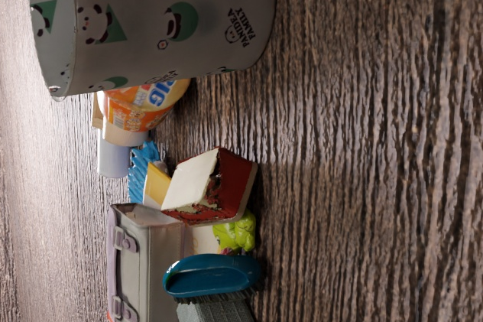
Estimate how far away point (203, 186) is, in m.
0.93
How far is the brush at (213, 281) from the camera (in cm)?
94.3
